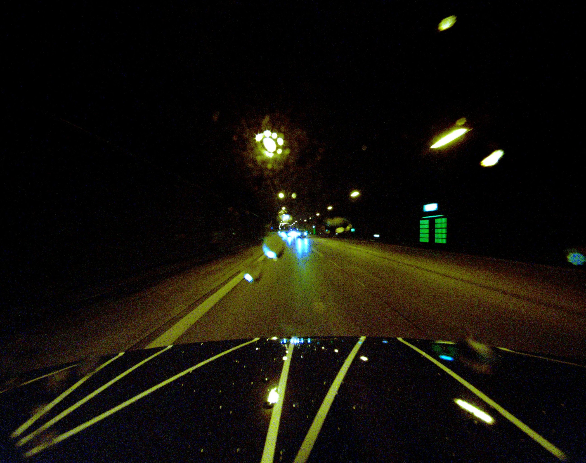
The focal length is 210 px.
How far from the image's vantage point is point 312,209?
1334 inches

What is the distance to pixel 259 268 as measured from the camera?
9600 millimetres

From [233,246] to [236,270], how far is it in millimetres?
10695

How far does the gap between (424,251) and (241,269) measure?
461 inches

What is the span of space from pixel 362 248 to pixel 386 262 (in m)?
7.42

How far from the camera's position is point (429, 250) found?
13523mm

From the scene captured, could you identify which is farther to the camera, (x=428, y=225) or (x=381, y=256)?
(x=428, y=225)

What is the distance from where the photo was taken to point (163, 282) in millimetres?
7246

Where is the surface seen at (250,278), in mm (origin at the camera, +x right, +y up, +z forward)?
(-1592, -1628, 7531)

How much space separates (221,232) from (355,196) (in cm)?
1293

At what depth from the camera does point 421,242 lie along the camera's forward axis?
16738mm

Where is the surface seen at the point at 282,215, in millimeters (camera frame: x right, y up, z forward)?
(-2606, 4148, 46253)

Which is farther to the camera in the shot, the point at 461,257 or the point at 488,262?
the point at 461,257

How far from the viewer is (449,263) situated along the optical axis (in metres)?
8.93

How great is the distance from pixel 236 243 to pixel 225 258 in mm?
6980

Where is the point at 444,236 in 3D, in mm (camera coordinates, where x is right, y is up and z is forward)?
(10363, -178, 14154)

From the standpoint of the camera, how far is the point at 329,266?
30.8 feet

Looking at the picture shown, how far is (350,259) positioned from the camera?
11.1 meters

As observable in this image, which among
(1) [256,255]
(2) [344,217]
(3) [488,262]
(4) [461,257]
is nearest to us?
(3) [488,262]

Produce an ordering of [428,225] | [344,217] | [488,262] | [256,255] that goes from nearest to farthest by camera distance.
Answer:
[488,262] → [256,255] → [428,225] → [344,217]

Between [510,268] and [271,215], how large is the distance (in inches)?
1602

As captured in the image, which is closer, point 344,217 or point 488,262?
point 488,262
